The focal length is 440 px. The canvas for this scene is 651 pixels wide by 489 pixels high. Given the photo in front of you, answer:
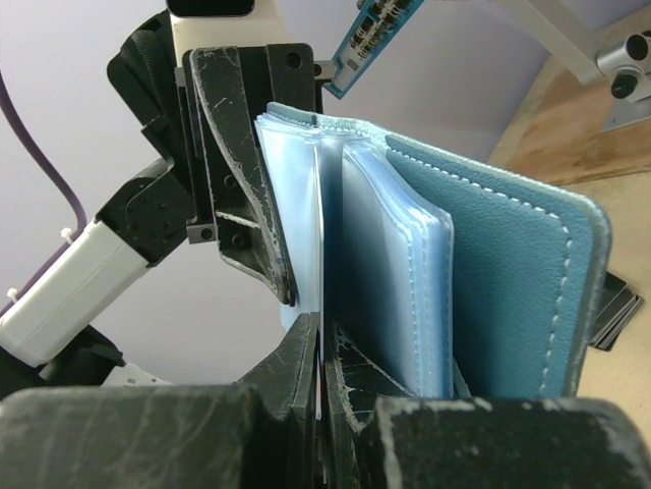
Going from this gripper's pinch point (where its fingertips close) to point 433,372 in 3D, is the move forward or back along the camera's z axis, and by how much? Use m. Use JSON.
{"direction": "back", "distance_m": 0.066}

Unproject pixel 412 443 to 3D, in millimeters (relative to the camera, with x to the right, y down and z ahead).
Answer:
(6, 14, 31)

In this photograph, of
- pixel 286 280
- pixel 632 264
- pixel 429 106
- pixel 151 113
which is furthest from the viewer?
pixel 429 106

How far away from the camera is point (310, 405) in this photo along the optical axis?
7.6 cm

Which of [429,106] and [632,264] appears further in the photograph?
[429,106]

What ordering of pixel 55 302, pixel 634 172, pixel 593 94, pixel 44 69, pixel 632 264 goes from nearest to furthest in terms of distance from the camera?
pixel 55 302 → pixel 632 264 → pixel 634 172 → pixel 593 94 → pixel 44 69

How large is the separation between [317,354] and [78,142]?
27.55 inches

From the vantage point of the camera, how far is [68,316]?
0.377 meters

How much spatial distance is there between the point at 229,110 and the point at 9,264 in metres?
0.655

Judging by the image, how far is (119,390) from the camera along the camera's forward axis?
34mm

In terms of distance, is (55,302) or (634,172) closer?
(55,302)

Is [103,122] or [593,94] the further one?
[103,122]

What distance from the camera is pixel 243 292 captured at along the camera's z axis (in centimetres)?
75.0

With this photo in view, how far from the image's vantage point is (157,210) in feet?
1.019

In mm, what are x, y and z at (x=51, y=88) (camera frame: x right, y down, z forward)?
(-406, -231, 652)

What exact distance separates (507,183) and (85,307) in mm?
383

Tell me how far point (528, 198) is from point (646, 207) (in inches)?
17.26

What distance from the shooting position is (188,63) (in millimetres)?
202

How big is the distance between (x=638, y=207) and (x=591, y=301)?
1.458ft

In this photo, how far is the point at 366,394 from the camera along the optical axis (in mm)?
80

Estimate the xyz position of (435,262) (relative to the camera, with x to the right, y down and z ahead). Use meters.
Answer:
(0.019, 0.003, 0.078)

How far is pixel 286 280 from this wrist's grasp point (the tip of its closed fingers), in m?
0.025

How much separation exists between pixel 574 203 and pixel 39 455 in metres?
0.073

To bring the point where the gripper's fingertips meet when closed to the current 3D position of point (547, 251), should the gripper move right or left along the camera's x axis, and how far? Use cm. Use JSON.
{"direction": "right", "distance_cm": 3.8}

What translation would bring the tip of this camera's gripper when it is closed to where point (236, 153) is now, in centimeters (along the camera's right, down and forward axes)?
(-3.7, -6.7, 4.3)

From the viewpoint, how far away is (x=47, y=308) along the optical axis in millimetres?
372

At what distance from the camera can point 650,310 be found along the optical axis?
35.6 centimetres
